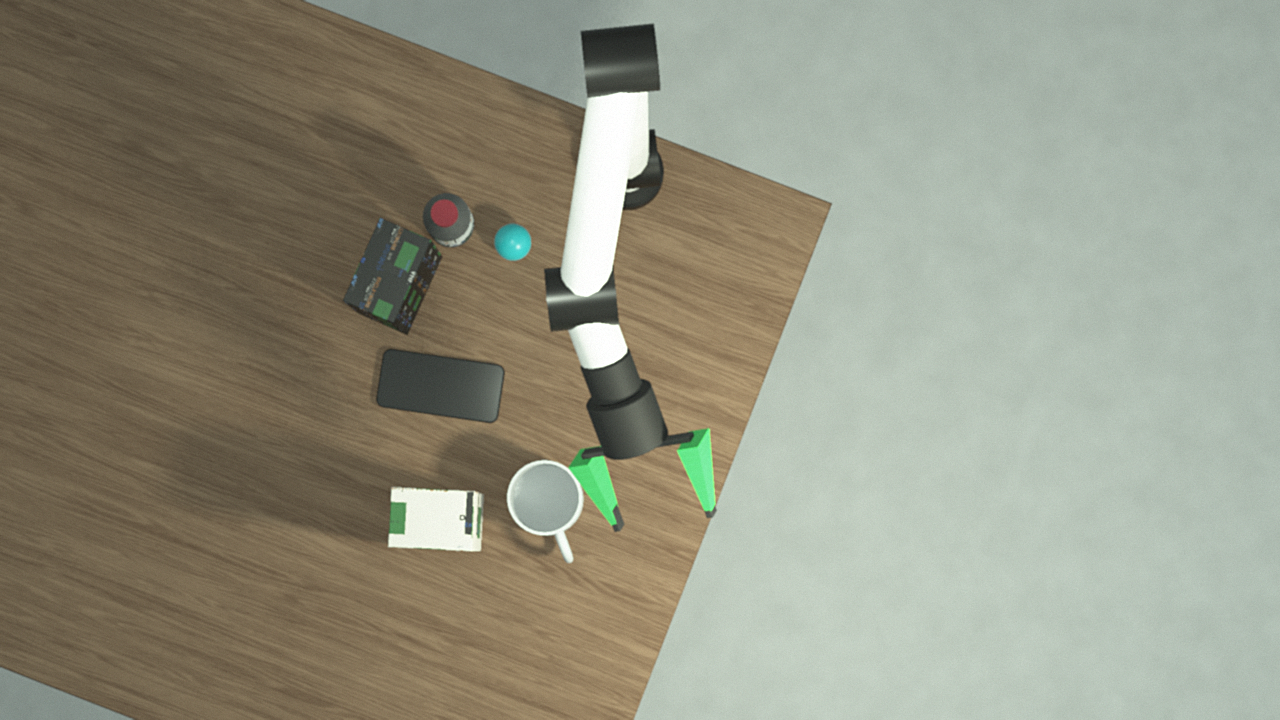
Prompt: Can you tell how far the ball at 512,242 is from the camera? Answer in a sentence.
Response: The camera depth at the ball at 512,242 is 3.16 meters.

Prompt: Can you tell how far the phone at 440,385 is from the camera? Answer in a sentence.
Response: The camera depth at the phone at 440,385 is 3.18 meters.

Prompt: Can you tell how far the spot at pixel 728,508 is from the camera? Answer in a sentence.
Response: The camera depth at the spot at pixel 728,508 is 3.95 meters.

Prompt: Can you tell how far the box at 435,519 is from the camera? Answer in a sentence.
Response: The camera depth at the box at 435,519 is 3.01 meters.

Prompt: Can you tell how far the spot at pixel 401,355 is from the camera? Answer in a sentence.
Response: The camera depth at the spot at pixel 401,355 is 3.19 meters.

